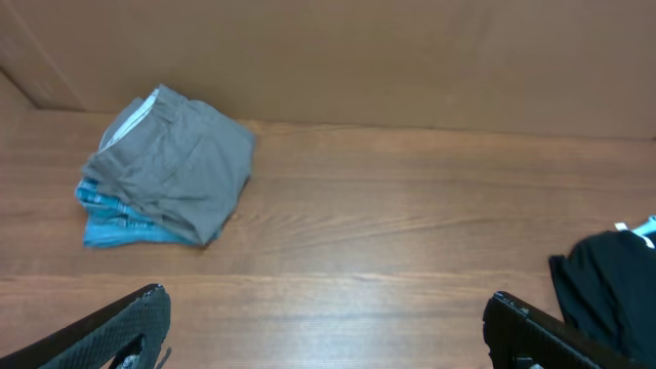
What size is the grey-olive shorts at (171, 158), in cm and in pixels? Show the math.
Physical size ≈ 25.7 cm
Opposite edges: (110, 125), (238, 194)
Size in pixels = √((238 - 110)² + (194 - 125)²) = 145 px
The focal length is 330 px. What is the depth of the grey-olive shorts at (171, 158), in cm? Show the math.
Distance from the camera = focal length · physical size / size in pixels = 330 · 25.7 / 145 = 58.5 cm
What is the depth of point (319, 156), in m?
0.76
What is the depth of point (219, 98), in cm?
72.3
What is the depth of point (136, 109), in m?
0.62
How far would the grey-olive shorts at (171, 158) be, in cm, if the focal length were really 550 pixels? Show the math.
Distance from the camera = focal length · physical size / size in pixels = 550 · 25.7 / 145 = 97.5 cm
